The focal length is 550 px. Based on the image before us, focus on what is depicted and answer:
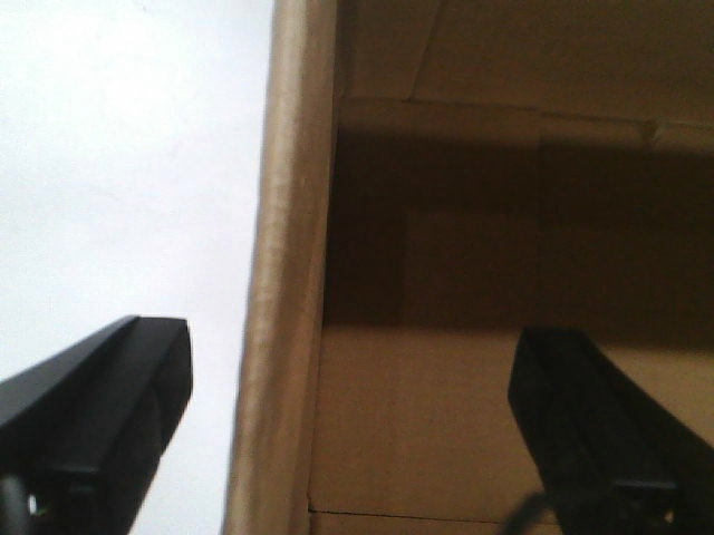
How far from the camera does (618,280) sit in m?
0.350

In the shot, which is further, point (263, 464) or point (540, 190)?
point (540, 190)

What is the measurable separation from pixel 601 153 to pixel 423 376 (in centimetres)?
19.0

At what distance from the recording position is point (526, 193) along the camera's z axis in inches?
14.01

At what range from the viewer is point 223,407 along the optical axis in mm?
312

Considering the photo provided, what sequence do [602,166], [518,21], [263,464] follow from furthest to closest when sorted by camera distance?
[602,166]
[518,21]
[263,464]

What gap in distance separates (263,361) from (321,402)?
0.240m

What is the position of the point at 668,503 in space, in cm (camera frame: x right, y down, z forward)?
(4.1, 3.3, 7.0)

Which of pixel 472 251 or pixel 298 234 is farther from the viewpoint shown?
pixel 472 251

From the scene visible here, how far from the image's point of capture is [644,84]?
1.053ft

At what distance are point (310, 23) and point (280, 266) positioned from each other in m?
0.044

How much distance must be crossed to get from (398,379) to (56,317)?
0.216 metres

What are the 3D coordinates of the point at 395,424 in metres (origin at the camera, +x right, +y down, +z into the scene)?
(0.030, 0.104, 0.318)

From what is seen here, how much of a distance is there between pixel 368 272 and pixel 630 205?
7.03 inches

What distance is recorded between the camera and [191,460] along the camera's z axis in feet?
0.999

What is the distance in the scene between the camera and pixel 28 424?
0.240 ft

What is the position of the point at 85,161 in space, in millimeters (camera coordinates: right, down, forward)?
(-172, -55, 370)

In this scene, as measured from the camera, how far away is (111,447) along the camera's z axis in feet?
0.251

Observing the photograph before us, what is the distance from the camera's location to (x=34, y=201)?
14.26 inches

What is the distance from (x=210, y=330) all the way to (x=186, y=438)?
0.061 m

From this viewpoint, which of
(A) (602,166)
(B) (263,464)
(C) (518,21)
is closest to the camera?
(B) (263,464)

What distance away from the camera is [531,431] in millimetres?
104

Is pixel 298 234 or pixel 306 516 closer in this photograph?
pixel 298 234
